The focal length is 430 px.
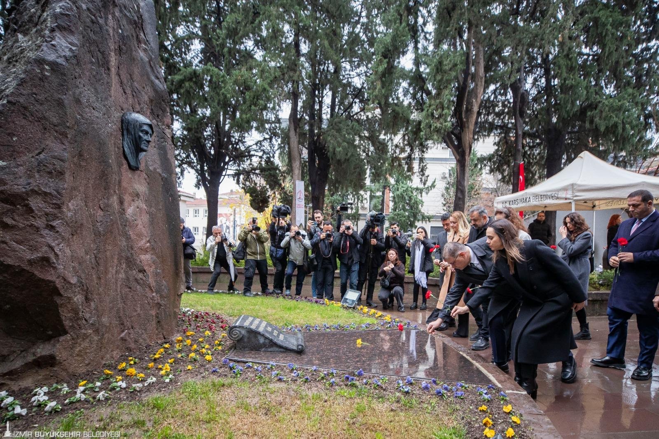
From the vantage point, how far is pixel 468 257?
184 inches

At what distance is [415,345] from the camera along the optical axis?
5.02 meters

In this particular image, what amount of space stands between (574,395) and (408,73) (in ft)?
39.0

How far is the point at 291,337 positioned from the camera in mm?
4750

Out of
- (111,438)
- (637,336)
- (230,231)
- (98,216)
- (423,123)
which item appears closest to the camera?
(111,438)

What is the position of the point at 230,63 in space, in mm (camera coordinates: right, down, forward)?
(-3549, -5576, 15164)

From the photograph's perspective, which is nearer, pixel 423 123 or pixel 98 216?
pixel 98 216

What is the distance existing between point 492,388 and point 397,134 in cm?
1289

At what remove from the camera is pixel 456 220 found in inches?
264

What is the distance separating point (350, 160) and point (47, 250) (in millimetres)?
13251

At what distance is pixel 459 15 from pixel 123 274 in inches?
492

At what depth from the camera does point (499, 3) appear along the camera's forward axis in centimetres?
1344

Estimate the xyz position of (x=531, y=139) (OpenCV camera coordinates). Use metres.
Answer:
(7.76, -3.08, 16.36)

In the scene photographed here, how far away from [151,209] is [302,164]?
1301 centimetres

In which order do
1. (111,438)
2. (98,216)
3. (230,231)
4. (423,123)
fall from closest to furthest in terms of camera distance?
(111,438) → (98,216) → (423,123) → (230,231)

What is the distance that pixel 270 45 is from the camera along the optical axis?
1448 cm

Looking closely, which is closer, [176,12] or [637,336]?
[637,336]

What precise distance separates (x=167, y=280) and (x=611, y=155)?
17.1 metres

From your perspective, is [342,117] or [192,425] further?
[342,117]

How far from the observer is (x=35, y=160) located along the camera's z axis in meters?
2.97

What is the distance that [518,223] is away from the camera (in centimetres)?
547

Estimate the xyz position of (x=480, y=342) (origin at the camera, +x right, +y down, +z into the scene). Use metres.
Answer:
(1.95, 1.59, 5.51)

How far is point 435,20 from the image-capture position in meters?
13.5
